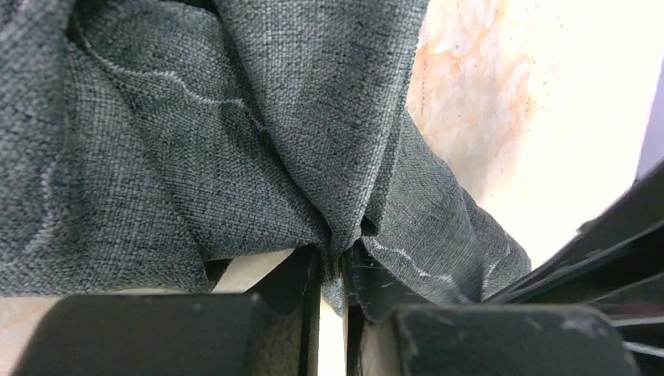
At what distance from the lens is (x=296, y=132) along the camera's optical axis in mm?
114

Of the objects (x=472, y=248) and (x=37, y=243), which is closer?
(x=37, y=243)

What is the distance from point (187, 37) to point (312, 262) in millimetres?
74

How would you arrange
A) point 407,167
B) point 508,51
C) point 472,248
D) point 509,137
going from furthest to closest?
point 509,137
point 508,51
point 472,248
point 407,167

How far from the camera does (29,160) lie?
0.083m

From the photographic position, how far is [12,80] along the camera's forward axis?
0.255 feet

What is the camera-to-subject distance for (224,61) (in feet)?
0.353

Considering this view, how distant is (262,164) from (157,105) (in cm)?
3.7

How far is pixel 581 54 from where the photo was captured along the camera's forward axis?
0.292m

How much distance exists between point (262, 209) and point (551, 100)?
25.7 cm

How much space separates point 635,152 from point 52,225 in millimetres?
646

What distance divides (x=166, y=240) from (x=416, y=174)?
11.3cm

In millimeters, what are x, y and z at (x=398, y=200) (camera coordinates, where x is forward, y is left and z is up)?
(166, -31, -6)

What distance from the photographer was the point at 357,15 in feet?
0.325

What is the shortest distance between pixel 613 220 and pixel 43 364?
16.5 cm

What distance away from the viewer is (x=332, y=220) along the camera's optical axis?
0.119 m

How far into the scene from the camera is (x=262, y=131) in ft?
0.396

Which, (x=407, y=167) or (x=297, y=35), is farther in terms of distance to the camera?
(x=407, y=167)

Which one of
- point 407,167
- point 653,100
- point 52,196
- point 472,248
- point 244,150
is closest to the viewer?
point 52,196

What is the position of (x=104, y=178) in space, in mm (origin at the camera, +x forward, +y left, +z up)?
(96, 61, 2)

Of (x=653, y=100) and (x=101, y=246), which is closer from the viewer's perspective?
(x=101, y=246)

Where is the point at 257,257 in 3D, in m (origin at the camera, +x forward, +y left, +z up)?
(0.129, 0.027, -0.025)

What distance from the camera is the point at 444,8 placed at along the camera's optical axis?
0.564 ft
